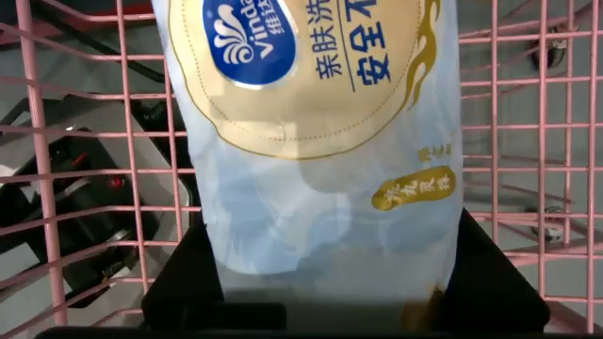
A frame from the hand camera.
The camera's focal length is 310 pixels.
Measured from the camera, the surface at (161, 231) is 643 millimetres away.
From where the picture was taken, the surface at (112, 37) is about 835 millimetres away.
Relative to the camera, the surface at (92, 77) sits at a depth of 850 millimetres.
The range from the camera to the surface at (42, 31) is 814 millimetres.
